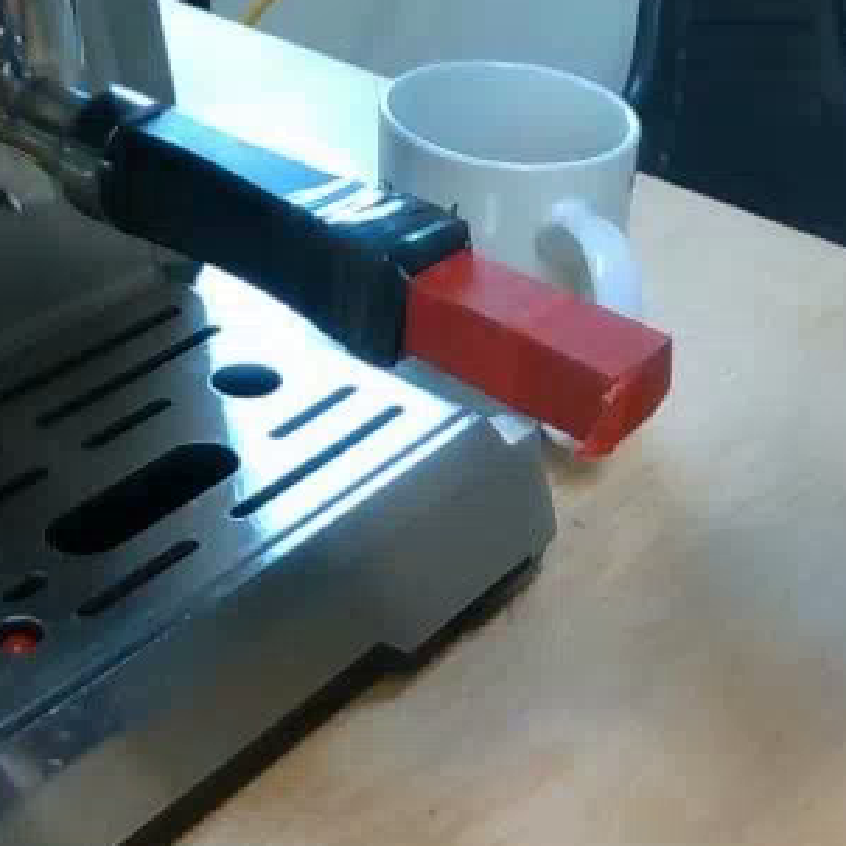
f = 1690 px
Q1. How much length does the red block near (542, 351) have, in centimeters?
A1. 4.9 centimeters

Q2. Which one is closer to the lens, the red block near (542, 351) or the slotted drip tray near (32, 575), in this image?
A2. the red block

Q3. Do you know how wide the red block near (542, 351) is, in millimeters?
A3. 23 millimeters

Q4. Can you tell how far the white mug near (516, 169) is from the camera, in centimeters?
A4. 49.8 centimeters

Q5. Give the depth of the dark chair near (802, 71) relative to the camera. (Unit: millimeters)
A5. 1153 millimeters

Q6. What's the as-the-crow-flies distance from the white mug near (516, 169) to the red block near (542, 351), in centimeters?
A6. 22.3 centimeters

